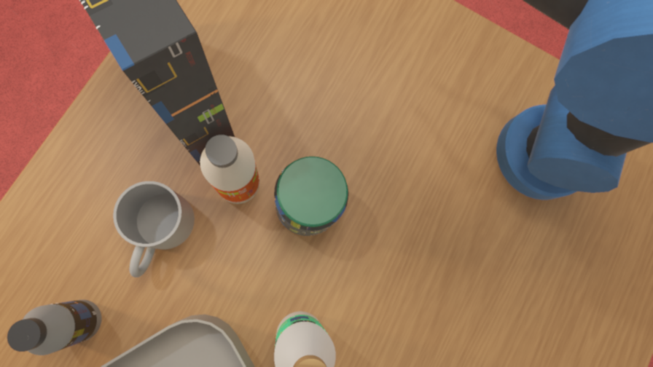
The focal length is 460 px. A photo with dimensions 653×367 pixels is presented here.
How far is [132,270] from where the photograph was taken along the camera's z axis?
518 millimetres

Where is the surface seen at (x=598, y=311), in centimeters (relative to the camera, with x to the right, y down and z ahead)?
(37.1, 17.4, 62.6)

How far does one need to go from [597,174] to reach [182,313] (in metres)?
0.520

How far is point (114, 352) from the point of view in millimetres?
560

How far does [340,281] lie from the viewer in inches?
23.63

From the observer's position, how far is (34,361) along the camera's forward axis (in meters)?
0.550

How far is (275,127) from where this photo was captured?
62.9cm

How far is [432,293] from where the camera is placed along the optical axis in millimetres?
609

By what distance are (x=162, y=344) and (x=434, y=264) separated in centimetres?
36.1

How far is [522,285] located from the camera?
0.622 meters

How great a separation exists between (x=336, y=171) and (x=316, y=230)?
0.070 metres

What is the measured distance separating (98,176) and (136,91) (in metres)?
0.125

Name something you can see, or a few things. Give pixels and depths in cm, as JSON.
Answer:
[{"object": "jar", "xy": [310, 195], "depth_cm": 50.1}, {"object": "mug", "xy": [151, 221], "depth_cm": 58.8}, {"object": "bottle", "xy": [230, 168], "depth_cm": 46.3}]

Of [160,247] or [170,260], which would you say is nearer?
[160,247]

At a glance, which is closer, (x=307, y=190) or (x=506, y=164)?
(x=307, y=190)

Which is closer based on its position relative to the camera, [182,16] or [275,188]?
[182,16]

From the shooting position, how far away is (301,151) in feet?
2.056

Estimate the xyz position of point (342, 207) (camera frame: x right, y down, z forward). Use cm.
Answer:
(1.8, 2.6, 50.3)
